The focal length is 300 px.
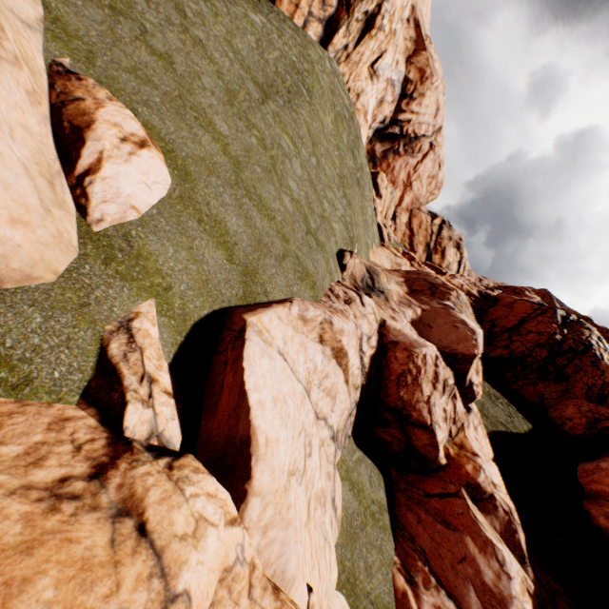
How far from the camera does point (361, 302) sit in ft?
47.3

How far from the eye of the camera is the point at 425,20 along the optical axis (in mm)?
42688

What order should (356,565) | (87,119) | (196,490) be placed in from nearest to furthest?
(196,490)
(87,119)
(356,565)

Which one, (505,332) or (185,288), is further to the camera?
(505,332)

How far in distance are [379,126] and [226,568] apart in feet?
174

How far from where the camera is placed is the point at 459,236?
68.1 m

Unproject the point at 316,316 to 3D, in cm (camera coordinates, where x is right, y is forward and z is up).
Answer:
(41, 1038, -41)

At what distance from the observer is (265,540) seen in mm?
5801

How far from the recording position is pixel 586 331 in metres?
33.3

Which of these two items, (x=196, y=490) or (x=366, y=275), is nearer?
(x=196, y=490)

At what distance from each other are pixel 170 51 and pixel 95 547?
1372cm

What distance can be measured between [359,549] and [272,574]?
20.3ft

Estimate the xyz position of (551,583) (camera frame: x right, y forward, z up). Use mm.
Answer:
(11480, 14156, -12984)

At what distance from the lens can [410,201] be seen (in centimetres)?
5916

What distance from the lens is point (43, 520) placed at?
2770mm

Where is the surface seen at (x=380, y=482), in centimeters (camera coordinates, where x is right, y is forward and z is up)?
(328, 1319, -773)

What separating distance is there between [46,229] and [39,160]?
4.85ft

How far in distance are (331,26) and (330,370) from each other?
28728mm

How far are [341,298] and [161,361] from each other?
30.4 feet

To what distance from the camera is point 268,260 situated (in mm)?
10383

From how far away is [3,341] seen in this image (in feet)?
13.7

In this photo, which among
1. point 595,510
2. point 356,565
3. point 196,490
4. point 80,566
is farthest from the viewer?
point 595,510

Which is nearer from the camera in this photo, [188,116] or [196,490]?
[196,490]
